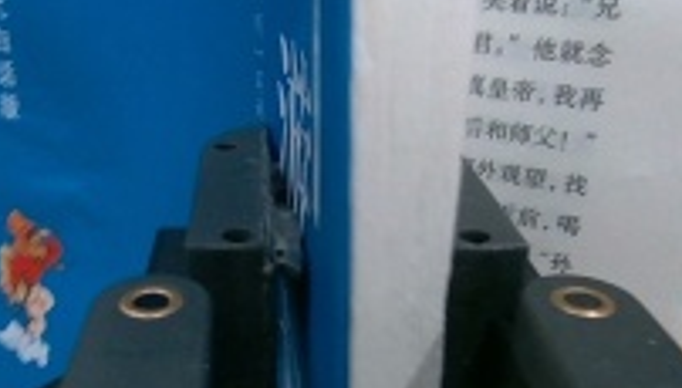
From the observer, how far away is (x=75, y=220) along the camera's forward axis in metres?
0.180

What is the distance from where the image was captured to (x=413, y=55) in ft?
0.217

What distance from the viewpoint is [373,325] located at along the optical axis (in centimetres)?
7.5

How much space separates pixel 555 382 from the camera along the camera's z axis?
69 mm

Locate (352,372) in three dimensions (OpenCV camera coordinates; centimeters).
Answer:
(0.1, 1.9, 7.6)

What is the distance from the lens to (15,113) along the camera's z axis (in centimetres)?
18.0

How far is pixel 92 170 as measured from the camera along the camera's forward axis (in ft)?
0.584

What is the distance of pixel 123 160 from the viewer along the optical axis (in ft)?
0.578

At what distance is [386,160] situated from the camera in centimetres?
6.9

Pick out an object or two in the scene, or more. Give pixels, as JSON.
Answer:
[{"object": "blue cover", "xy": [69, 59]}]
